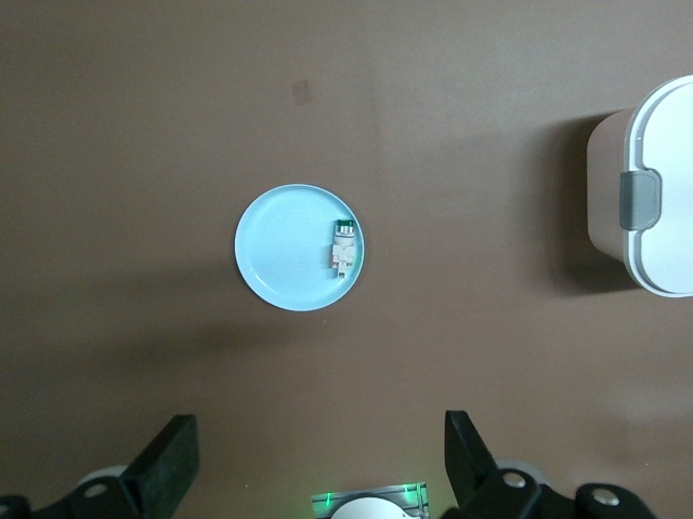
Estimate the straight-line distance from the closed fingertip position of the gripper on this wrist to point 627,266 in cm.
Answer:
45.4

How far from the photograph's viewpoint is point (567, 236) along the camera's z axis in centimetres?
61.0

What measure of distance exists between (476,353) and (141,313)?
1.711 ft

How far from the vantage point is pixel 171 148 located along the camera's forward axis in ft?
1.918

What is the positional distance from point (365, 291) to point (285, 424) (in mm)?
261

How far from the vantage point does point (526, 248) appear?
0.614 metres

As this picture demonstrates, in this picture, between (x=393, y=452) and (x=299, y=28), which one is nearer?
(x=299, y=28)

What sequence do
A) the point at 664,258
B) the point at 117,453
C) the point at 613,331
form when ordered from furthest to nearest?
the point at 117,453 → the point at 613,331 → the point at 664,258

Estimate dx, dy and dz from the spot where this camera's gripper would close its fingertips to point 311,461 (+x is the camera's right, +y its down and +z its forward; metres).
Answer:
(-0.055, 0.268, 0.534)

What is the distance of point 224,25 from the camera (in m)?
0.549

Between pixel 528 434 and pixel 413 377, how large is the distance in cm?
21.9

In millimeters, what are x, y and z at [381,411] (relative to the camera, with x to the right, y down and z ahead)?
(51, 239, 676)

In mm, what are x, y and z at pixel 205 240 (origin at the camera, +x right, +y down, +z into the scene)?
(-212, -34, 614)

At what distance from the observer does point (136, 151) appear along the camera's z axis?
1.923 feet

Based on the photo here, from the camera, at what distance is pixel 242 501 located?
718mm

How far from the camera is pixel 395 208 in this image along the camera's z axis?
0.603 m

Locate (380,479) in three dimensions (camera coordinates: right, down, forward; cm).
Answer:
(5.2, 36.6, 70.6)

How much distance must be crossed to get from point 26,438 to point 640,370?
1.003 meters

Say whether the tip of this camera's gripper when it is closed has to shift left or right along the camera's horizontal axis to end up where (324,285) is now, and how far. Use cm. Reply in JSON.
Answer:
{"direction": "left", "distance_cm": 2.8}

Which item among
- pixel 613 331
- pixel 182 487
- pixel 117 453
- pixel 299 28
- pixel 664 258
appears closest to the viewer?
pixel 182 487

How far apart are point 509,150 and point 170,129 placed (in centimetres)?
47.3

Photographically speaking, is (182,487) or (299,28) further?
(299,28)

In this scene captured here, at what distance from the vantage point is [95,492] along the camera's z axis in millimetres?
102

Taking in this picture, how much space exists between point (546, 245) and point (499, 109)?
0.680 ft

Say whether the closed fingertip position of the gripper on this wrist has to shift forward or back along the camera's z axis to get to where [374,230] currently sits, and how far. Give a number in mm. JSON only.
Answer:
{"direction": "forward", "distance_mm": 446}

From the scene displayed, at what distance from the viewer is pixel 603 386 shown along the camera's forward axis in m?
0.663

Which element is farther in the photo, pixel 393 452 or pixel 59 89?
pixel 393 452
